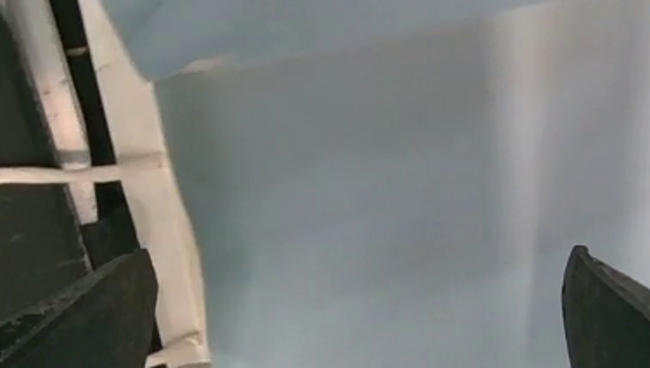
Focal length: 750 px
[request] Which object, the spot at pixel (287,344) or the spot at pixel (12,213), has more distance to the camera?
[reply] The spot at pixel (12,213).
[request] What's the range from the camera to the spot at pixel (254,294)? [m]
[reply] 0.154 m.
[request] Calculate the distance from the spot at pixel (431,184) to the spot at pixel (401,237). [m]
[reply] 0.013 m.
